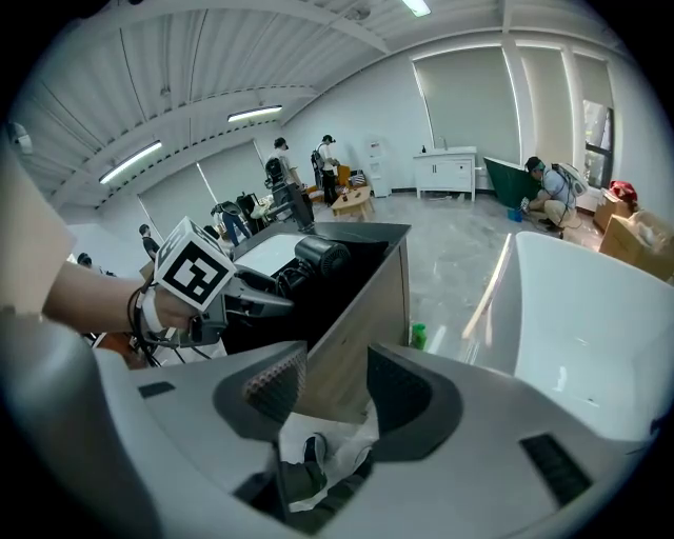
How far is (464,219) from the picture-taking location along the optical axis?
167.0cm

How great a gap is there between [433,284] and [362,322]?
1.08 m

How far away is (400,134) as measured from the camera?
240.8cm

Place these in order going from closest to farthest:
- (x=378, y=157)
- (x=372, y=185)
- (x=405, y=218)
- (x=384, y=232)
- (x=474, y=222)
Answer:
(x=384, y=232)
(x=474, y=222)
(x=405, y=218)
(x=378, y=157)
(x=372, y=185)

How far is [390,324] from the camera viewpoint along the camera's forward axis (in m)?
0.45

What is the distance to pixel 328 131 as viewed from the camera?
3.22 meters

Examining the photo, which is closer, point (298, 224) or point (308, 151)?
point (298, 224)

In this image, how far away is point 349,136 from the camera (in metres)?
3.03

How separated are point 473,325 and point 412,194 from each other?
2.86 metres

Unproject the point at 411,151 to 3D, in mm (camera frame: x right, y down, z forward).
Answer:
(1433, -2211, 2506)

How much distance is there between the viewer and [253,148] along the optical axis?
3734 millimetres

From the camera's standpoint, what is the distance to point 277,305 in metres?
0.22

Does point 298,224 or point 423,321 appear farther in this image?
point 423,321

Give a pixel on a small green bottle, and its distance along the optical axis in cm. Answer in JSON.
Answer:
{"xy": [418, 335], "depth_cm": 69.7}

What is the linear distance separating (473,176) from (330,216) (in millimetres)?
2668

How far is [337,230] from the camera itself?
19.99 inches

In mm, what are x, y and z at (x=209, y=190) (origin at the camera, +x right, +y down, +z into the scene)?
(-3449, -2022, 3325)

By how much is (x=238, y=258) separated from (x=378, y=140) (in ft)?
11.72

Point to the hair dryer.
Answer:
(319,255)
